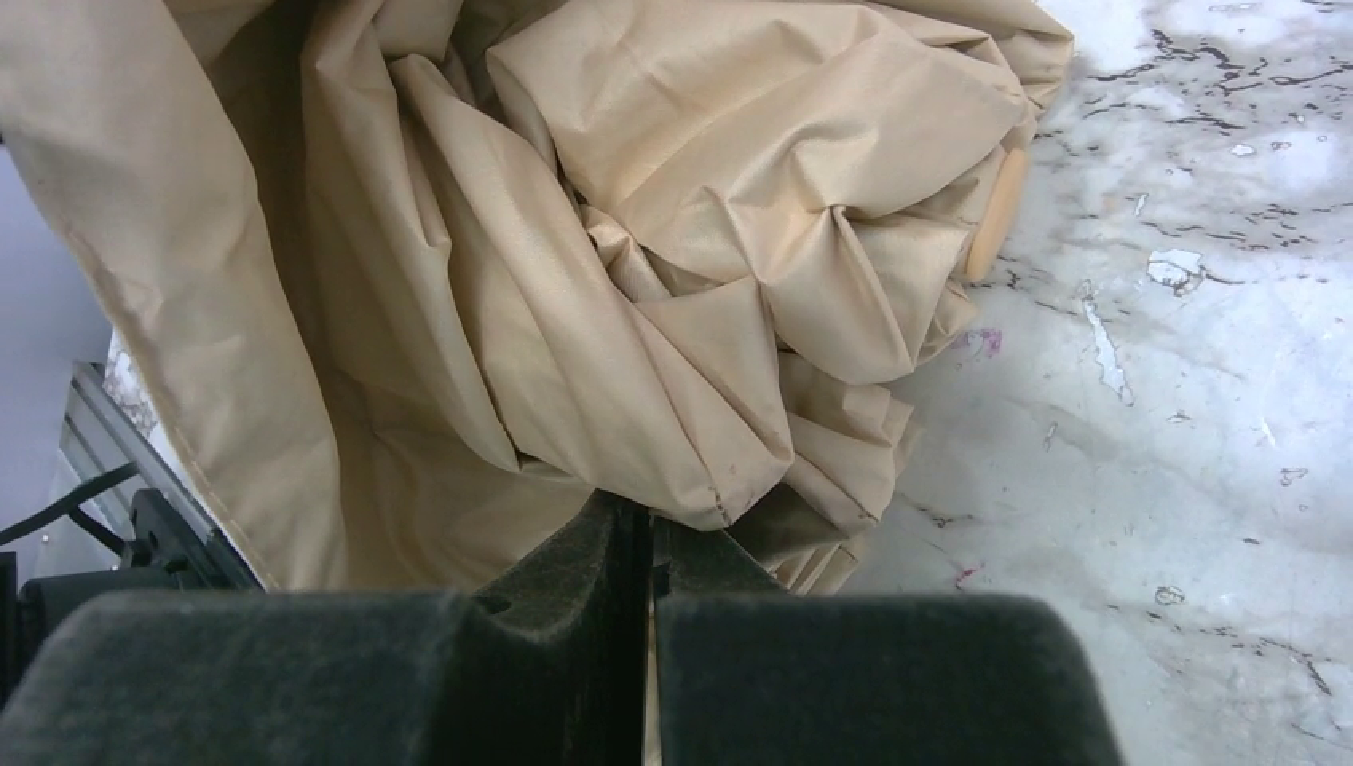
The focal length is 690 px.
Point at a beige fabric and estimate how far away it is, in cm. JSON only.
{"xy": [524, 251], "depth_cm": 10.1}
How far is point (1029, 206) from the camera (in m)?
0.134
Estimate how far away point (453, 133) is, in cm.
10.4
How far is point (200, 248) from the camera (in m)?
0.087
